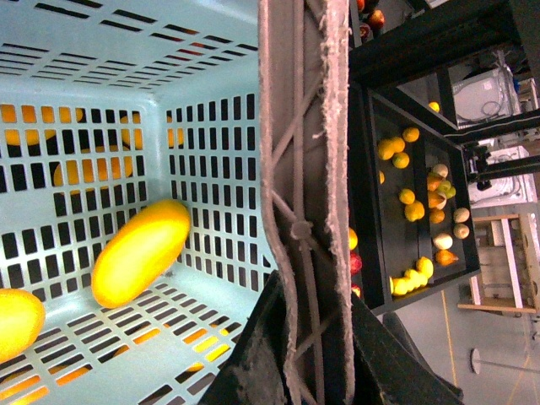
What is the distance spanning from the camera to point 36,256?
0.285m

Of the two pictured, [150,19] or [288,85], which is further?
[150,19]

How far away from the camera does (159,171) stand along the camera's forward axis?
355mm

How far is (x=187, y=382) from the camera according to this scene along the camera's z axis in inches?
9.52

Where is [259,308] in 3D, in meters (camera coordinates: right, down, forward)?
(-0.002, 0.024, 0.079)

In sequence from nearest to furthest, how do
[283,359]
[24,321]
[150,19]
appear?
[283,359]
[150,19]
[24,321]

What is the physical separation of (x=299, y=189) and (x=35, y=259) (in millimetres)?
303

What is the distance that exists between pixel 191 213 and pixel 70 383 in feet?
0.564

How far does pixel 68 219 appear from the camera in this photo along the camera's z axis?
30.0 cm

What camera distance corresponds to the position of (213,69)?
10.51 inches

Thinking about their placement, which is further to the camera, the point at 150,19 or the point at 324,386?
the point at 150,19

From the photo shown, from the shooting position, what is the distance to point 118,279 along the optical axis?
29.0 cm

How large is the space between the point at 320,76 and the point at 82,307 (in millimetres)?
329

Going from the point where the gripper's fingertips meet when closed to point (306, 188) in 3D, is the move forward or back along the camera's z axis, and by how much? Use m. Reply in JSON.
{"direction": "back", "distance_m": 0.030}

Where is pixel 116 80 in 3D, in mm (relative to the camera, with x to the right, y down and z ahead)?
(-128, -106, 281)

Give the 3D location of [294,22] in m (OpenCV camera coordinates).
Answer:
(0.005, -0.038, 0.069)

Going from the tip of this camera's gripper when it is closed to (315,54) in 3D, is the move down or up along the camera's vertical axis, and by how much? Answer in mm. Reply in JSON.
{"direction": "up", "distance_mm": 50}

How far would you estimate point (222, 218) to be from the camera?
0.317 meters

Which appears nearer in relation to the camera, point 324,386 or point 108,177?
point 324,386

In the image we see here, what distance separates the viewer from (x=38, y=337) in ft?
0.910

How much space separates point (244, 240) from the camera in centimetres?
30.4

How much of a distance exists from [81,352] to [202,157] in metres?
0.192

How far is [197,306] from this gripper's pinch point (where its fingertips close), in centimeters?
24.7

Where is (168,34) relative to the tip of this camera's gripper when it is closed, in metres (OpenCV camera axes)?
(-0.069, -0.119, 0.092)

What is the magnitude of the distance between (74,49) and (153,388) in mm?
229

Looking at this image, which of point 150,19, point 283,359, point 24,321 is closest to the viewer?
point 283,359

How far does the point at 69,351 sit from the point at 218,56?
0.851 ft
